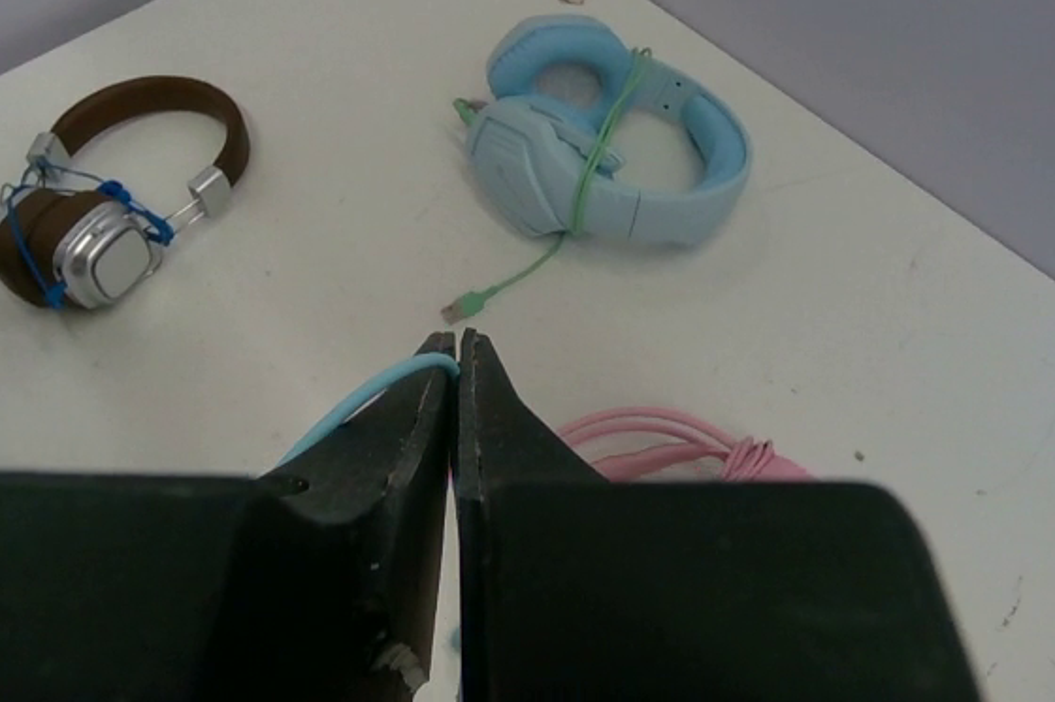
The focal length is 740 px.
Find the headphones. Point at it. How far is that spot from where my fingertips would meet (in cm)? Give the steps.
Where the fingertips would meet: at (459, 349), depth ≈ 14.9 cm
Headphones: at (64, 247), depth ≈ 47.8 cm
Forward = object depth - fingertip depth = 47.8 - 14.9 = 32.9 cm
Right of the fingertips ≈ -27.2 cm
Down from the fingertips ≈ -2.9 cm
Total distance = sqrt(forward^2 + right^2 + down^2) = sqrt(32.9^2 + (-27.2)^2 + (-2.9)^2) = 42.8 cm
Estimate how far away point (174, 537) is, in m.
0.032
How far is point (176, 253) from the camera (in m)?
0.557
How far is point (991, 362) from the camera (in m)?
0.500
